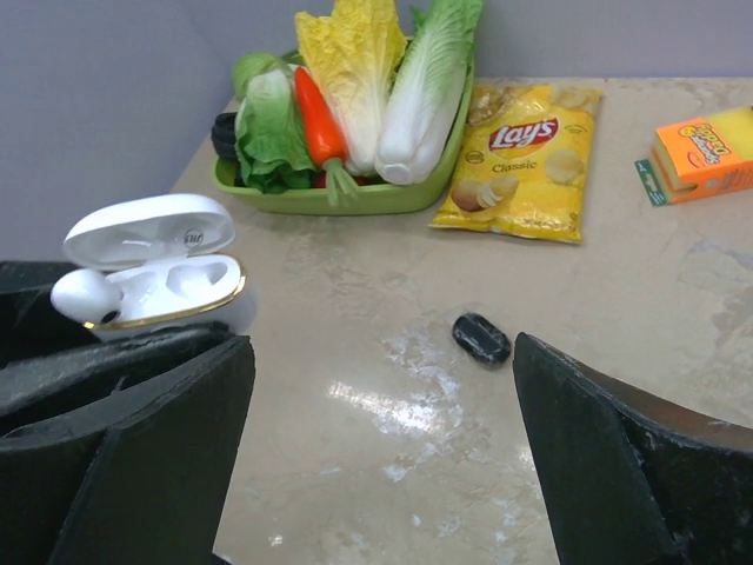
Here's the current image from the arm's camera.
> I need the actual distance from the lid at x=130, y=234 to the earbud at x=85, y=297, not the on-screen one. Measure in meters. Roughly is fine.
0.02 meters
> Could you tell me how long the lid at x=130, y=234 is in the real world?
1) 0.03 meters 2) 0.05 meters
2) 0.05 meters
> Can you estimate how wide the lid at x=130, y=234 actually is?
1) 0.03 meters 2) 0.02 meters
2) 0.02 meters
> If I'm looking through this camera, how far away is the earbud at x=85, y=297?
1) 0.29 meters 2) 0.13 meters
2) 0.13 meters
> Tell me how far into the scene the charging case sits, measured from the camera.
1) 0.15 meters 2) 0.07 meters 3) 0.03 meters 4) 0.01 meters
1) 0.15 meters
